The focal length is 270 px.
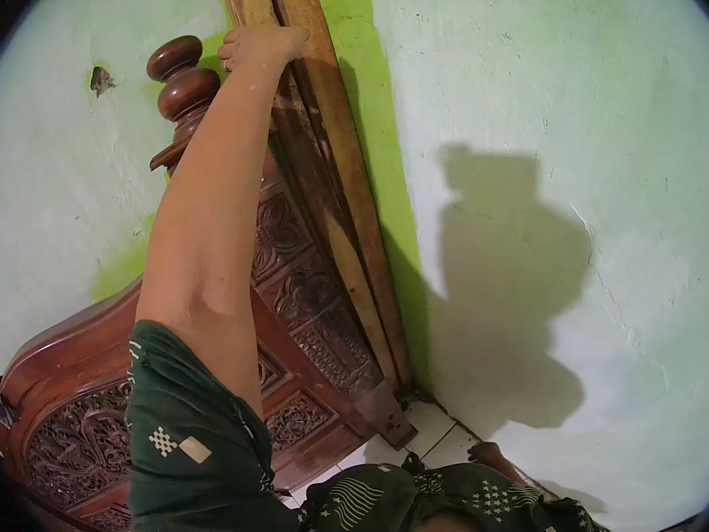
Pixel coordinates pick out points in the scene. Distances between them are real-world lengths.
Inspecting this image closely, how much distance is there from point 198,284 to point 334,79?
0.407 m

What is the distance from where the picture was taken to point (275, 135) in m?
0.414

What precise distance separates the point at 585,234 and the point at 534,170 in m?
0.094

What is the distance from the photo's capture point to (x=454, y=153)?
12.86 inches

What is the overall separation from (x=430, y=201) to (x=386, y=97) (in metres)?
0.183

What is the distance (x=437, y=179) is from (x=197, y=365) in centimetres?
38.1

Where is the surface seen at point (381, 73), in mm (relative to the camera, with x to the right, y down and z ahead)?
(36, -278, 323)

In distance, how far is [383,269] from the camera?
2.301 feet

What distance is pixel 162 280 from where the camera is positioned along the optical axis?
0.143m

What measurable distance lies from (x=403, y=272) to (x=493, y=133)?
44.3cm

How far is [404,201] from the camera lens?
19.00 inches

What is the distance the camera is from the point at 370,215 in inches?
22.91

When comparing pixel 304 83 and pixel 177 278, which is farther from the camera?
pixel 304 83

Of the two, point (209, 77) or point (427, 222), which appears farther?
point (427, 222)

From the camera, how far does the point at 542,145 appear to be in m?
0.213

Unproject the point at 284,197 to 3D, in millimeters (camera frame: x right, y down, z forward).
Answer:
(-94, -91, 347)

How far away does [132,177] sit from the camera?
1.071 feet

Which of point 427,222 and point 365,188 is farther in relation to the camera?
point 365,188

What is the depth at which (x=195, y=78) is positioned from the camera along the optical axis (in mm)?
241

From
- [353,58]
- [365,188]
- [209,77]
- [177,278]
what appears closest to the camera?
[177,278]

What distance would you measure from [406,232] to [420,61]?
33.7 centimetres

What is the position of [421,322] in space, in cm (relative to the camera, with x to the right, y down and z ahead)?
(19.5, 16.6, 76.6)

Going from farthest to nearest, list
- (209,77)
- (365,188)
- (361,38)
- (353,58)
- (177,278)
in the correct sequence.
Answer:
(365,188)
(353,58)
(361,38)
(209,77)
(177,278)
